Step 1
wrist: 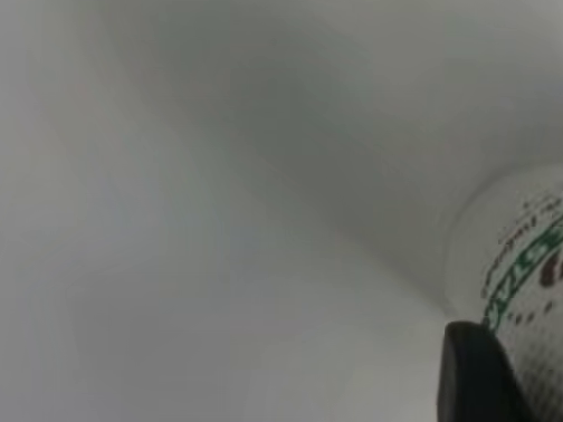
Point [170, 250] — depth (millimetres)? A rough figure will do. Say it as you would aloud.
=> Two hundred six millimetres
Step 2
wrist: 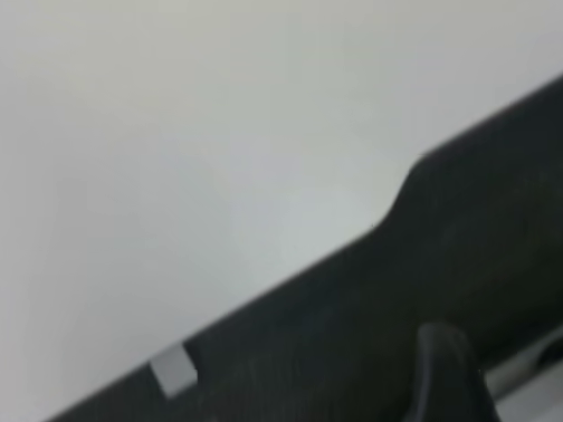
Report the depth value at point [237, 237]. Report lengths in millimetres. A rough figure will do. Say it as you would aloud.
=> Four hundred forty-four millimetres
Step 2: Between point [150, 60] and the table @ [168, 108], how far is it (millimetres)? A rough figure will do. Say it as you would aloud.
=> Thirty-six millimetres
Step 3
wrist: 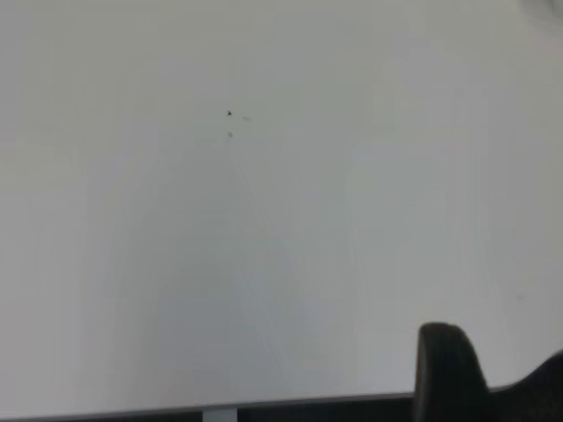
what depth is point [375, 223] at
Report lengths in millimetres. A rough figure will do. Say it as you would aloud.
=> Five hundred sixteen millimetres
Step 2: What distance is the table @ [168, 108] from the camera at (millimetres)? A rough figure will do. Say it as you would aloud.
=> Four hundred sixty millimetres
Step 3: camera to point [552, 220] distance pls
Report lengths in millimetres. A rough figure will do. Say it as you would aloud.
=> Five hundred thirteen millimetres
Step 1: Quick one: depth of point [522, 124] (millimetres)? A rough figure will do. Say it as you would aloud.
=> Two hundred four millimetres
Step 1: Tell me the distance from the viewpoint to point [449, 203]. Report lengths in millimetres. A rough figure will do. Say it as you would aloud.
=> Two hundred seven millimetres
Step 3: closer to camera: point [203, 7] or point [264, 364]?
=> Point [264, 364]
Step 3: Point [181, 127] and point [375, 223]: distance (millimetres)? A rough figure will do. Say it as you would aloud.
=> One hundred seventy-eight millimetres
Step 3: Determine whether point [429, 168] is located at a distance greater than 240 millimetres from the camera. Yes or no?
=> Yes
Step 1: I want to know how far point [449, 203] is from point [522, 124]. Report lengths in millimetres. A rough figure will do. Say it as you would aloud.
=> Thirty-two millimetres
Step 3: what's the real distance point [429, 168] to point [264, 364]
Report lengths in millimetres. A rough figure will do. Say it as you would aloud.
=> Two hundred two millimetres
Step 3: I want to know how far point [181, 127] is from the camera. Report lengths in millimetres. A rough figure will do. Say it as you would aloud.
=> Five hundred sixty-three millimetres
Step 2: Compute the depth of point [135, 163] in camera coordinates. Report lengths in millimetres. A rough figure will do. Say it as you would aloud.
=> Four hundred fifty-four millimetres
